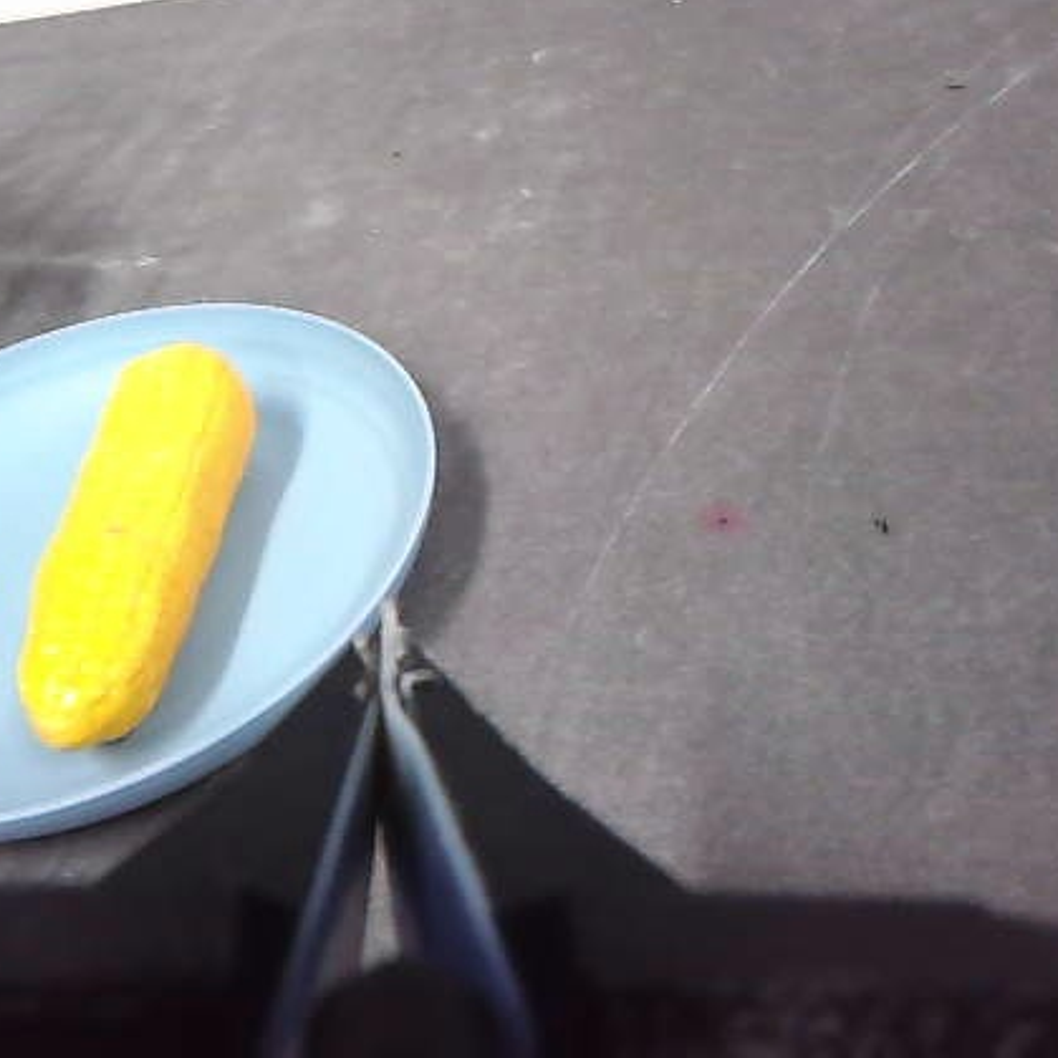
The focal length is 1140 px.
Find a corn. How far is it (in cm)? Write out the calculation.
Location: (130, 551)
Opposite edges: (62, 522), (204, 574)
Span in pixels = √((204 - 62)² + (574 - 522)²) = 151 px
Real span ≈ 3.7 cm
Distance from the camera = focal length × real span / span in pixels = 1140 × 3.7 / 151 = 27.9 cm
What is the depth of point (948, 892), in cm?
20.4
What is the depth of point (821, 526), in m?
0.277
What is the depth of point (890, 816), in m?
0.217
